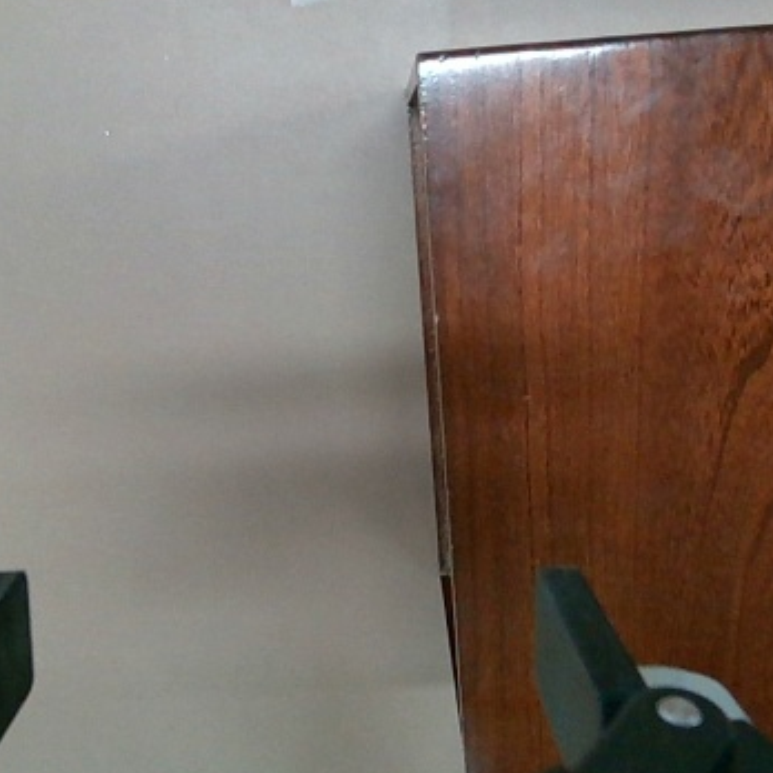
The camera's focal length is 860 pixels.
Question: Measure how far the dark polished wooden box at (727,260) is from the gripper's fingertips. In cm, please. Roughly is fine. Number only.
Answer: 27

